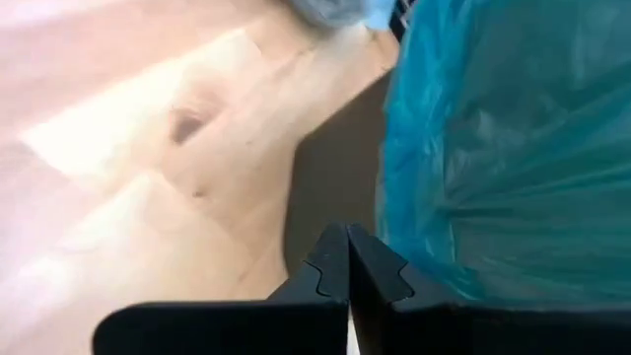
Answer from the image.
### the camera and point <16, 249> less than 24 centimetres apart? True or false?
true

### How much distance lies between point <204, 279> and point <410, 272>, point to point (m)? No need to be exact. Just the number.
0.15

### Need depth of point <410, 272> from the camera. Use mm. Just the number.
68

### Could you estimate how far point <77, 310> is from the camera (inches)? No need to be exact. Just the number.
5

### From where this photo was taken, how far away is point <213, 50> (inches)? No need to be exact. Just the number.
9

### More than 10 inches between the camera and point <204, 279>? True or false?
false

